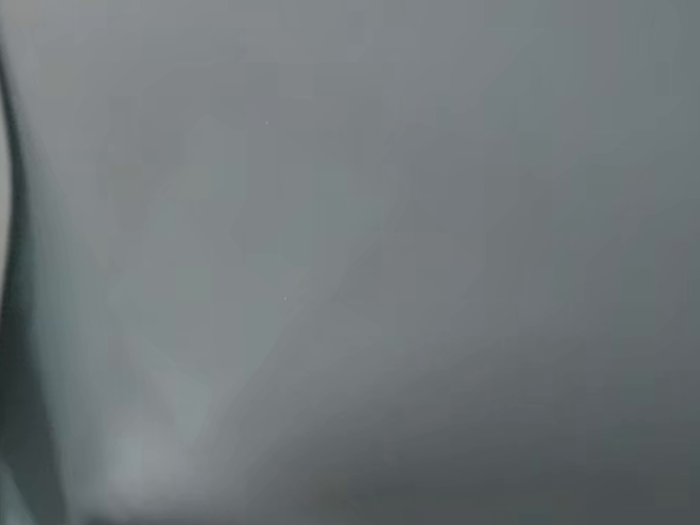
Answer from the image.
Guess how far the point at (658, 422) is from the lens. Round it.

5 cm

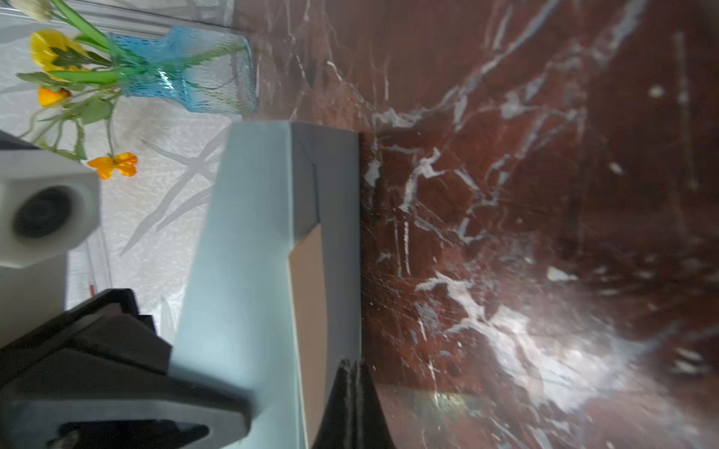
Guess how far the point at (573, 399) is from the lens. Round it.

9 cm

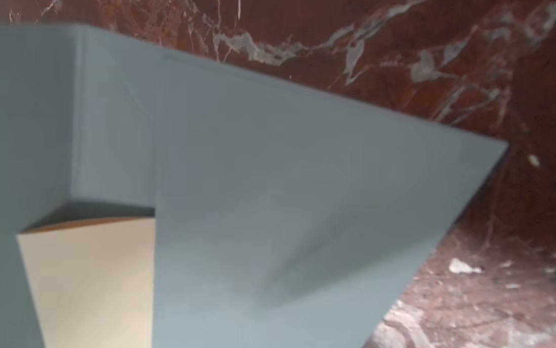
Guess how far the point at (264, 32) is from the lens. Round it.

14 cm

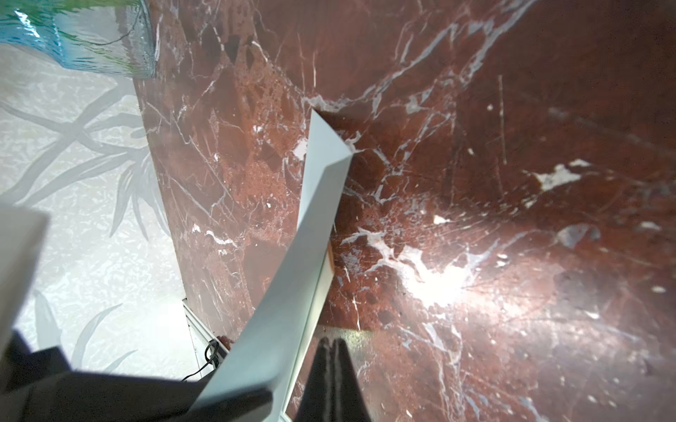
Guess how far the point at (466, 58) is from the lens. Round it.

11 cm

